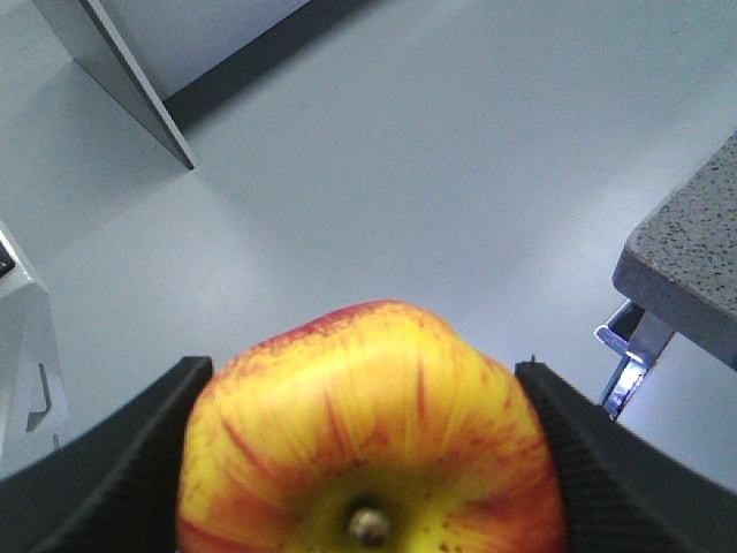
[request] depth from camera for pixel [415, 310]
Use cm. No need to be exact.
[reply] Maybe 10 cm.
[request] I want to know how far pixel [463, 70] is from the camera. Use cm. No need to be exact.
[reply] 163 cm or so.
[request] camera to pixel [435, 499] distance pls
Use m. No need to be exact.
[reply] I'd estimate 0.09 m.
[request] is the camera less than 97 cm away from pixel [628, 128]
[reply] No
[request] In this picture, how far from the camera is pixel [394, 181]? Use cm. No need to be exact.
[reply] 145 cm or so.
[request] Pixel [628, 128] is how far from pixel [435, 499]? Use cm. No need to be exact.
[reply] The distance is about 153 cm.
